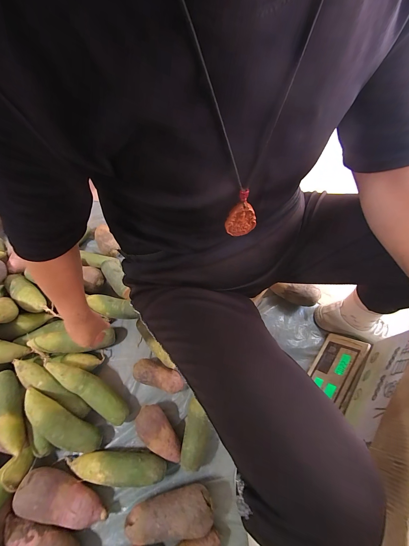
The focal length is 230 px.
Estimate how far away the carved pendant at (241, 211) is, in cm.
24.5
